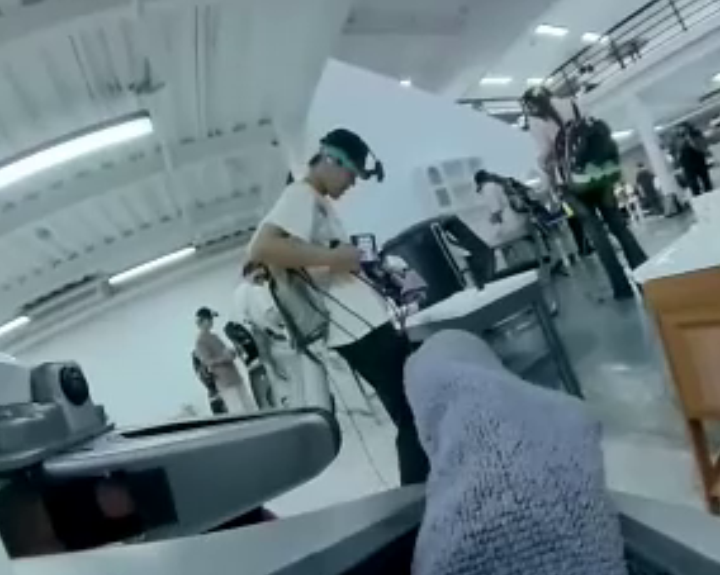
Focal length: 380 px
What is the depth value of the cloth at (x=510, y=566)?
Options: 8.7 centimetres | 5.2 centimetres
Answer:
5.2 centimetres
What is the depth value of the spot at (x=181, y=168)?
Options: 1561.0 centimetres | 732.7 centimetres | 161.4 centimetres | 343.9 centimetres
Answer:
343.9 centimetres
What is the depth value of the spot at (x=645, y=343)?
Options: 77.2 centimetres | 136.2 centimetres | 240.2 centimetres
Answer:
136.2 centimetres
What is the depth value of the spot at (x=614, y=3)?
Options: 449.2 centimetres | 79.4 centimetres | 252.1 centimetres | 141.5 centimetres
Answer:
449.2 centimetres
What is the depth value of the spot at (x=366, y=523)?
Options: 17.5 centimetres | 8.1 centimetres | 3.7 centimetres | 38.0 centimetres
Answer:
8.1 centimetres
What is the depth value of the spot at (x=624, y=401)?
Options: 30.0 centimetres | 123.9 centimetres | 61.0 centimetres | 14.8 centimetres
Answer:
123.9 centimetres
